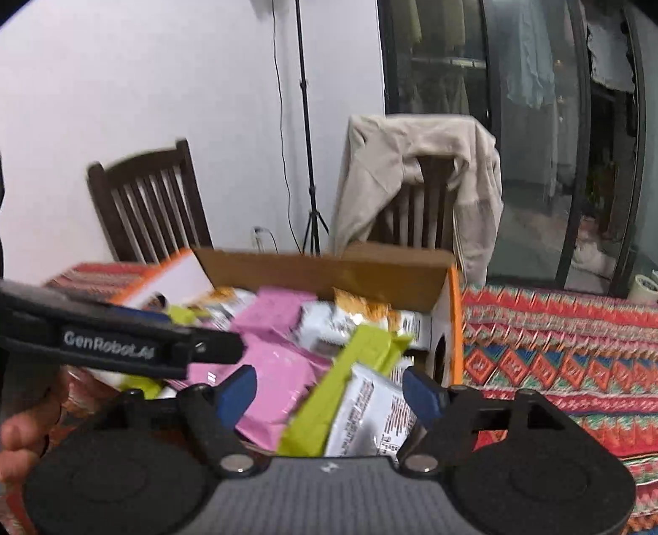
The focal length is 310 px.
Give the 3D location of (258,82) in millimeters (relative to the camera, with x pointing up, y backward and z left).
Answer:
(868, -1250, 325)

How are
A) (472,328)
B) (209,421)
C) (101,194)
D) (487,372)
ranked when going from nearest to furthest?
(209,421) → (487,372) → (472,328) → (101,194)

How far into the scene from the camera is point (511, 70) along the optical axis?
4.573 ft

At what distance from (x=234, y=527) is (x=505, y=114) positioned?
1.99 meters

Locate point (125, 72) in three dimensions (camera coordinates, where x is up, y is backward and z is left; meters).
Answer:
(0.591, -0.639, 0.592)

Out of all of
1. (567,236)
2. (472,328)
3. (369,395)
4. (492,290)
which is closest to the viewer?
(369,395)

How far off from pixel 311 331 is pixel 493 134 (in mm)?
1636

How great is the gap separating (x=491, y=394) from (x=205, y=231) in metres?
1.04

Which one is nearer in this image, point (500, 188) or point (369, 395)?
point (369, 395)

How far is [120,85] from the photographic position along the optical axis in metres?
0.64

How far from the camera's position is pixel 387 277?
1.059 ft

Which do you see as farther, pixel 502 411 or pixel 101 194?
pixel 101 194

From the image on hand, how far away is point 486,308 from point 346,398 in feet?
0.77

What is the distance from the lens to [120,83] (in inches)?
25.07

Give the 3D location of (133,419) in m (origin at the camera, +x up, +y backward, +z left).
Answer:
(-0.041, -0.068, 0.055)

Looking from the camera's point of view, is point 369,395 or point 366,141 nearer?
point 369,395

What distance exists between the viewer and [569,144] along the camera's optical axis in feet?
4.43

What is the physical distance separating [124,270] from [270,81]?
1.22 metres

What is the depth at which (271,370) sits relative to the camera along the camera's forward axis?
0.733 ft

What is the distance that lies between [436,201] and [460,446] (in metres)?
1.00

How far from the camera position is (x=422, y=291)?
1.035 ft

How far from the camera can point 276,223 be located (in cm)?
160.2

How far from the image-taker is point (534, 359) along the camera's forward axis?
255mm
